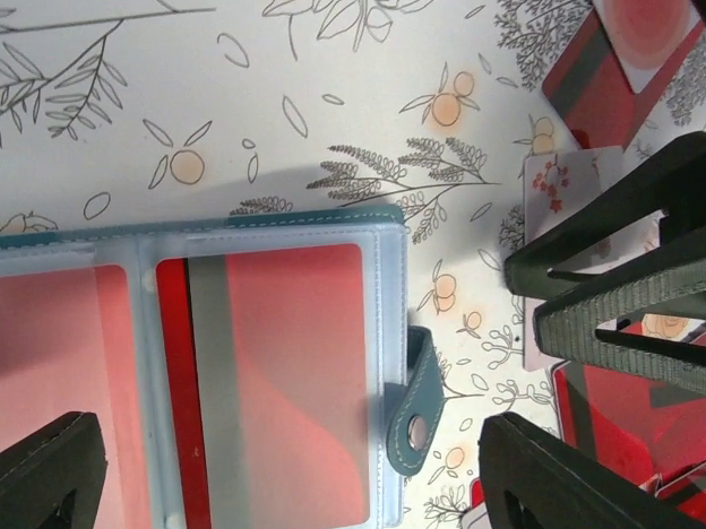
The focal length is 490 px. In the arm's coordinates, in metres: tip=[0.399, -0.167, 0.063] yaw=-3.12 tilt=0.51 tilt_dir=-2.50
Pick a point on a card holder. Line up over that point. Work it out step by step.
Card holder: at (211, 331)
Where the gripper would land: (230, 367)
Gap right in the image ~ -0.005 m
Gap up in the image ~ 0.010 m
Image right, in the arm's axes = (cos(yaw), sin(yaw)) = (cos(-3.12), sin(-3.12)) = (-1.000, -0.022)
Image up, in the arm's axes = (-sin(yaw), cos(yaw)) = (0.022, -1.000)
Move = gap right * image right + gap up * image up = -0.005 * (-1.000, -0.022) + 0.010 * (0.022, -1.000) = (0.005, -0.010) m
Target = tip + move = (0.399, -0.167) + (0.005, -0.010) = (0.404, -0.177) m
Length of the move = sqrt(0.005**2 + (-0.010)**2) = 0.011 m
Lined up before the move (within 0.02 m)? 0.011 < 0.02, so yes
